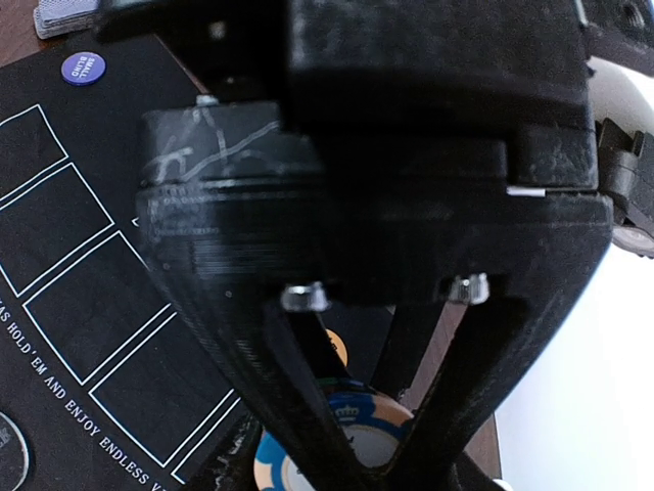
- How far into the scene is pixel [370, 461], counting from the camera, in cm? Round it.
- 6 cm.
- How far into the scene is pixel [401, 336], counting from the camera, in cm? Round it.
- 10 cm.
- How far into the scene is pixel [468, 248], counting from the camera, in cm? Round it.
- 4 cm.
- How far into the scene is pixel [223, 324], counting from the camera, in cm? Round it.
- 4 cm.
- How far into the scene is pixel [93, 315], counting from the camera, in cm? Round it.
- 20 cm.
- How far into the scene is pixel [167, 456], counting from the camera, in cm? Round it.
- 19 cm.
